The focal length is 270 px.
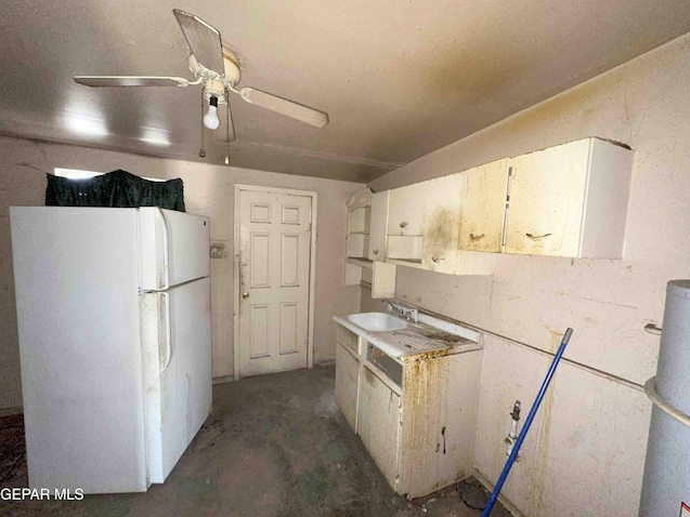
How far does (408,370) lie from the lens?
1552 mm

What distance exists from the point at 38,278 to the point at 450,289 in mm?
2618

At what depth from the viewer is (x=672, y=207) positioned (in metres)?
1.04

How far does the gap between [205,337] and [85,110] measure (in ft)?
5.83

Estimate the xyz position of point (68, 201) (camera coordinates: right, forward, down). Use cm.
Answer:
(-244, 235, -50)

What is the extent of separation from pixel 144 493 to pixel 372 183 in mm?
3394

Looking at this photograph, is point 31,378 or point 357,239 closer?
point 31,378

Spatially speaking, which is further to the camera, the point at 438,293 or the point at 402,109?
the point at 438,293

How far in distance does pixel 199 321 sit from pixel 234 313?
894 millimetres

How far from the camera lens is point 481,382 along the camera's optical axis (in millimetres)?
1805

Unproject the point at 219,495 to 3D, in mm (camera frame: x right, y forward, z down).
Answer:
(-788, 1672, 1491)

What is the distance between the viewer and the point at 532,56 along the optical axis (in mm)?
1101

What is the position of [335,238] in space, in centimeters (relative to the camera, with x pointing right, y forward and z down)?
(-12, 342, -26)

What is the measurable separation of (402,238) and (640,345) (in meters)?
1.42

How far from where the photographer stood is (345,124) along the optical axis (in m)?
1.82

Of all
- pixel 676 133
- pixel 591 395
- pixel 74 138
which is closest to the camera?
pixel 676 133

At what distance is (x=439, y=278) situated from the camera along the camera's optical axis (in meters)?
2.18

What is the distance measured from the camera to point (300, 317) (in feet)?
11.0

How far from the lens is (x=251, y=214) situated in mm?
3030

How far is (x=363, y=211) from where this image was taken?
10.2 ft

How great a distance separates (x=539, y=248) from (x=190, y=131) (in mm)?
2364

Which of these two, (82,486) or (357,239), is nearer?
(82,486)

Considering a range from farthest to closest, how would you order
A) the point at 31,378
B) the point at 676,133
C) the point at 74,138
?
1. the point at 74,138
2. the point at 31,378
3. the point at 676,133
